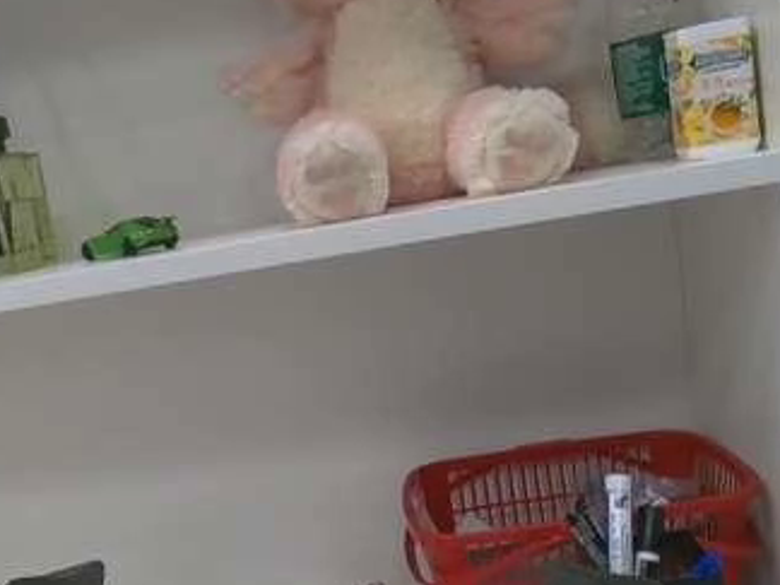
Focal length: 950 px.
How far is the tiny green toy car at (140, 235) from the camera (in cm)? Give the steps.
Physical span ≈ 7.0 cm
Opposite edges: (83, 247), (178, 228)
Apparent span = sqrt((178 - 83)^2 + (247 - 228)^2) = 97 px
Depth = focal length * physical span / apparent span = 950 * 7.0 / 97 = 68.6 cm
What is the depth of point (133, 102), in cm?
80.3
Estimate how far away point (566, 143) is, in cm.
57.5
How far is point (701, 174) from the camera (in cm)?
54.6
